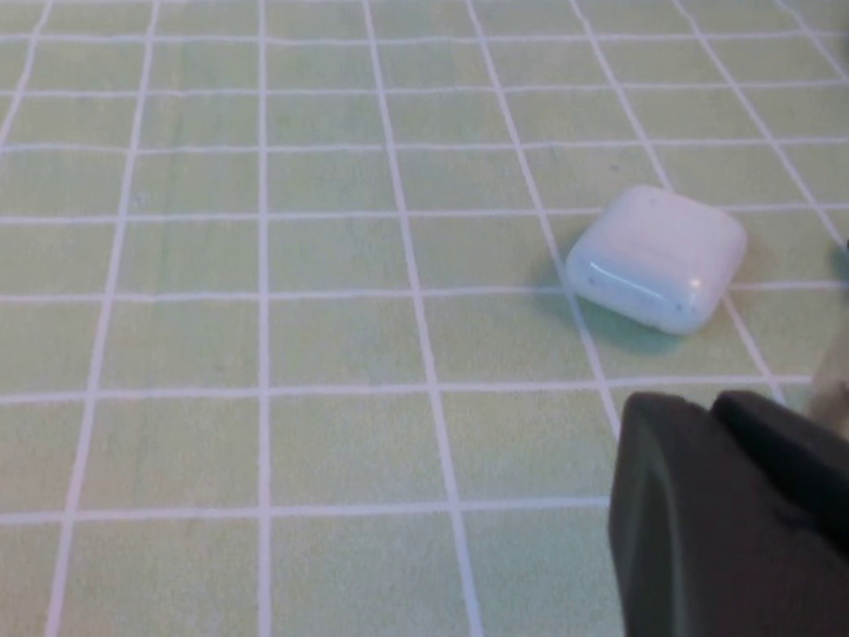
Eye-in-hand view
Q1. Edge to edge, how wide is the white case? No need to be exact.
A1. about 4 cm

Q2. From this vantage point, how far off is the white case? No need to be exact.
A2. about 29 cm

